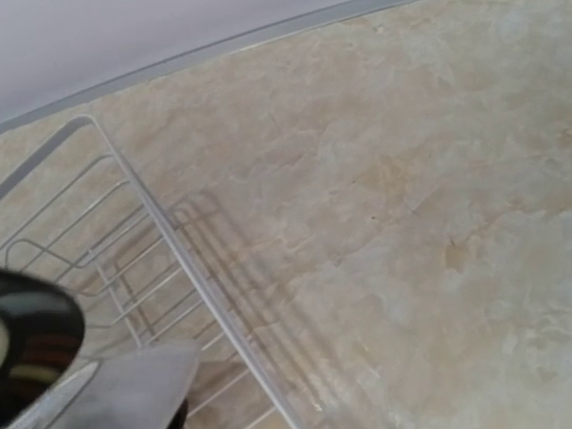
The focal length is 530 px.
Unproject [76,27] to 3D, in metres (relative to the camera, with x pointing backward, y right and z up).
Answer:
(-0.490, -0.207, 0.186)

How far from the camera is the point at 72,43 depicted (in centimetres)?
50.8

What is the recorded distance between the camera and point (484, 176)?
349 millimetres

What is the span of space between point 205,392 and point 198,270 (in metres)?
0.090

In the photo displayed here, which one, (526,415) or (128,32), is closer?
(526,415)

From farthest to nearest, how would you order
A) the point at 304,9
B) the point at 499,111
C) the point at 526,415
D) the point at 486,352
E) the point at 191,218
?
1. the point at 304,9
2. the point at 191,218
3. the point at 499,111
4. the point at 486,352
5. the point at 526,415

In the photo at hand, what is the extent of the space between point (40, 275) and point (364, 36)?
13.88 inches

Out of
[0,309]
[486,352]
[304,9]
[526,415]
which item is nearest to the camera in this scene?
[0,309]

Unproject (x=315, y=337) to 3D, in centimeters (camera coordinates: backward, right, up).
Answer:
(-33.9, 1.9, -7.9)

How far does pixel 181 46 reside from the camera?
527 mm

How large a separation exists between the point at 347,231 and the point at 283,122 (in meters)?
0.114

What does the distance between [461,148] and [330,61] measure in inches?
5.54

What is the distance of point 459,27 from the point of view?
0.411 metres

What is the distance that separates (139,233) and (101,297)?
2.36 inches

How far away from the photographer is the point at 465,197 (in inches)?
13.68

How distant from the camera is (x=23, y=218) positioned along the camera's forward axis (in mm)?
484

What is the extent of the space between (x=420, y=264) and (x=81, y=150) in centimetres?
34.2

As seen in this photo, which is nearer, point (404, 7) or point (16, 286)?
point (16, 286)

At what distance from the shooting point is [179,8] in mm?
484

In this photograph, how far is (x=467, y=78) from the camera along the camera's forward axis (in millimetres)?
387

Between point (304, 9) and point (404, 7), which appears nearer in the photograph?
point (404, 7)

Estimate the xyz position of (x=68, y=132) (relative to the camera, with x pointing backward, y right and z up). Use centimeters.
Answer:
(-51.9, -22.3, 8.4)

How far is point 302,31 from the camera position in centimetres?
46.8
